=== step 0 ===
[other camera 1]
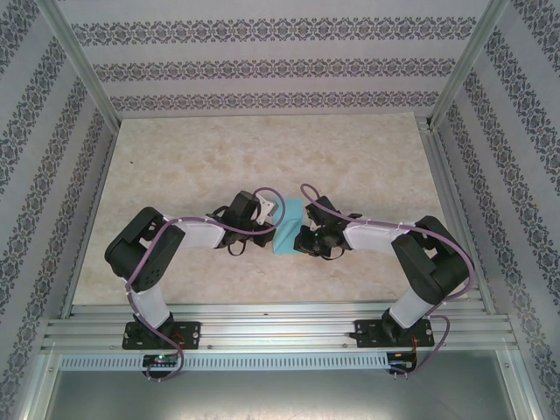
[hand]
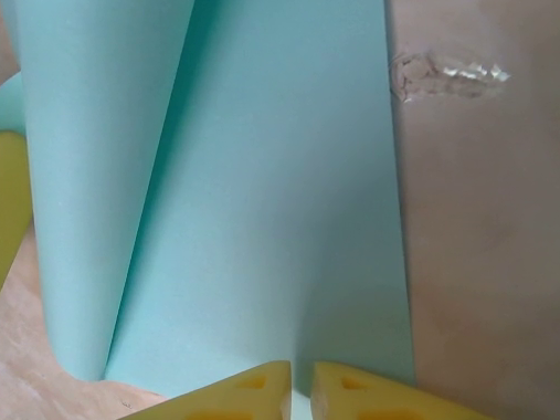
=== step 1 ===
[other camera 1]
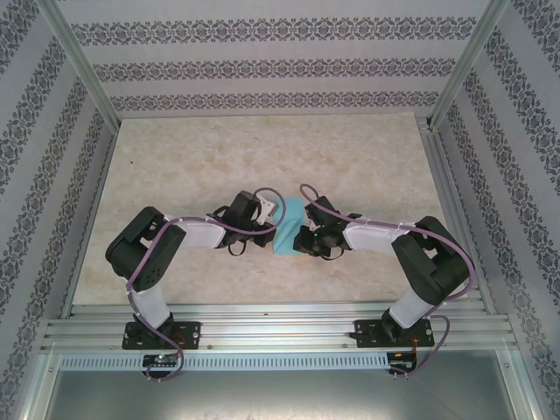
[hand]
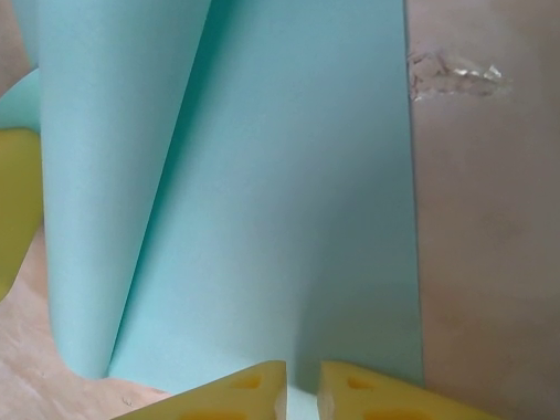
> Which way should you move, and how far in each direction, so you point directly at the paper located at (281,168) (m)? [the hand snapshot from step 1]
Left by 0.00 metres and up by 0.05 metres
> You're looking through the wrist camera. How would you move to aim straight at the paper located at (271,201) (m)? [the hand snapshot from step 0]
Left by 0.01 metres and up by 0.04 metres
